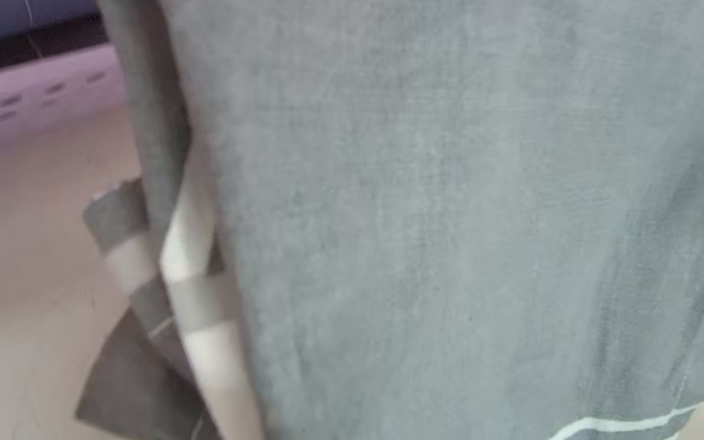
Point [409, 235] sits 11 cm from the camera.
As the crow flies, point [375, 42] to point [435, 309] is 5 cm.
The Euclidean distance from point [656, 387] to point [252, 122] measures 21 cm.
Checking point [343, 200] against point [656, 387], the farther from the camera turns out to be point [656, 387].
